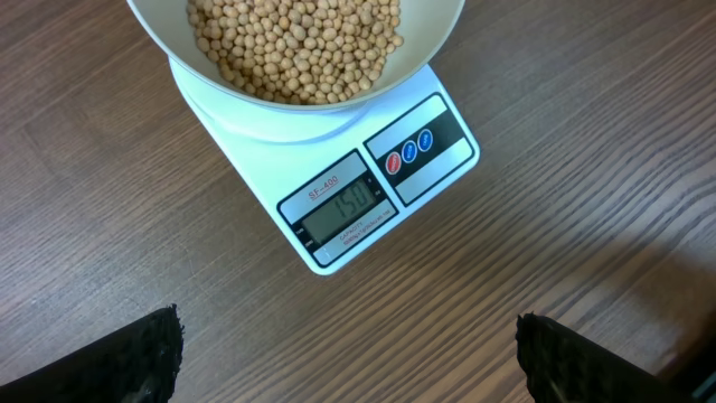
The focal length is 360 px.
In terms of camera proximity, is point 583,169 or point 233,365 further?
point 583,169

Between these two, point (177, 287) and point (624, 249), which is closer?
point (177, 287)

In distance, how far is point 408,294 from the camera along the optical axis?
275mm

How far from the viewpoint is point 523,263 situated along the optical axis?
28.9 centimetres

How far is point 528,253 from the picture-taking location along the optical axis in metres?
0.29

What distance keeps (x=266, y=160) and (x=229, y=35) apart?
0.08m

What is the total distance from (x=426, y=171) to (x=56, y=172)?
10.00 inches

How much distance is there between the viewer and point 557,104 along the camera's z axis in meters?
0.30

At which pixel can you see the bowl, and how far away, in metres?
(293, 67), 0.212 metres

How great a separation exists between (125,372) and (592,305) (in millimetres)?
332

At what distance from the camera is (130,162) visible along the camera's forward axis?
0.25 meters

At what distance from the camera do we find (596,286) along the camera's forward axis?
0.30 metres

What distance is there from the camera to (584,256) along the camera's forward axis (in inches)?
11.69

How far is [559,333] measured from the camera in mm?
83

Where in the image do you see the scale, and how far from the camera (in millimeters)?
(335, 178), 248 millimeters

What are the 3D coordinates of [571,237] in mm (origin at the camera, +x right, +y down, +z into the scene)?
(174, 29, 296)

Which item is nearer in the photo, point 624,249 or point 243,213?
point 243,213

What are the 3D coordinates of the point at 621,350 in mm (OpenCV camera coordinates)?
(220, 124, 300)

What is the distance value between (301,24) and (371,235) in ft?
0.47
